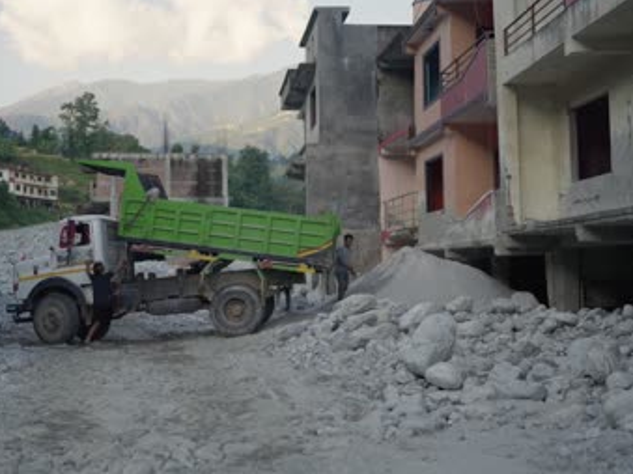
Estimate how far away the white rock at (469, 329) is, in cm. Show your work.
Opposite edges: (456, 329), (485, 327)
True size ~ 38.8 cm
Size in pixels = sqrt((485 - 456)**2 + (329 - 327)**2) = 29 px
Focal length ~ 730 px
Distance = focal length * true size / size in pixels = 730 * 38.8 / 29 = 976.7 cm
